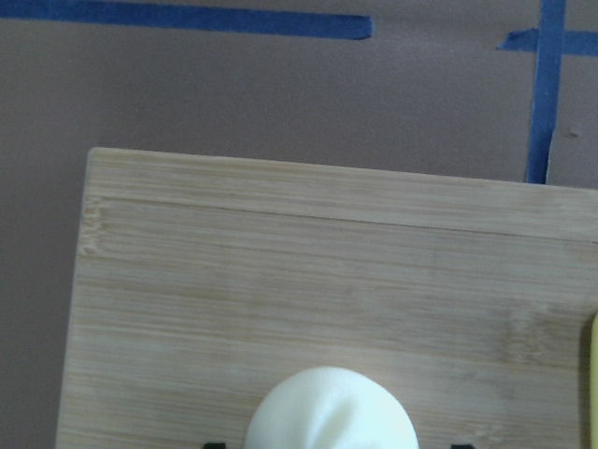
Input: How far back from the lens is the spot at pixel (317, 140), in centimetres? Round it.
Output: Close to 18 centimetres.
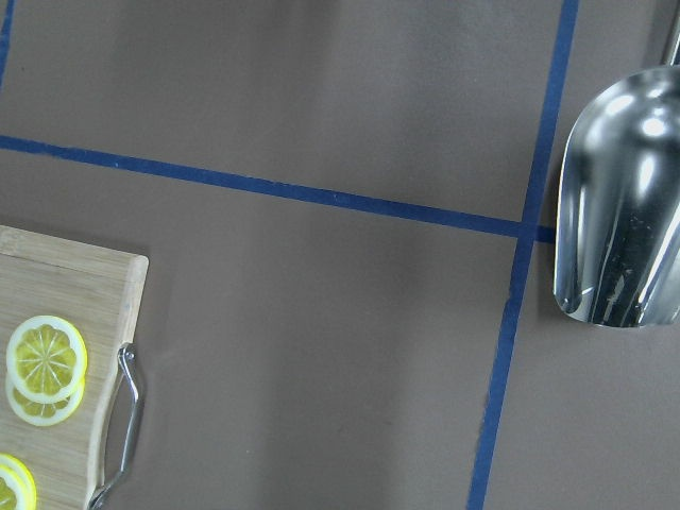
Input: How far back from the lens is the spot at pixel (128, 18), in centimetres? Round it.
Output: Close to 36 centimetres.
